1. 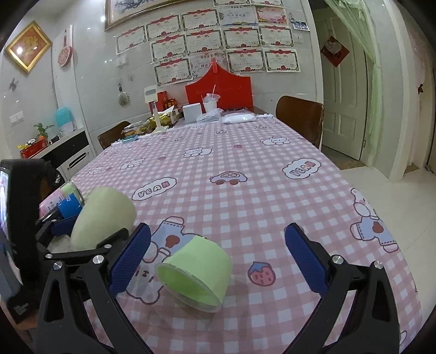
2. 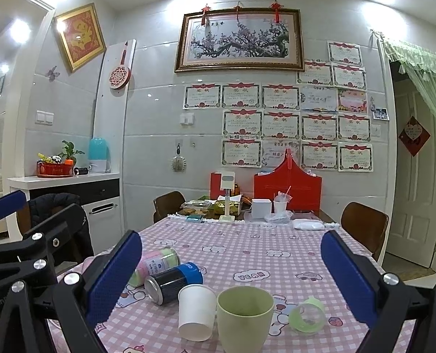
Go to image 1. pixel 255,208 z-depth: 238 millimeters.
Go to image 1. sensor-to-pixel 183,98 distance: 1156 millimeters.
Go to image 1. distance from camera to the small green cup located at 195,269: 107 millimeters.
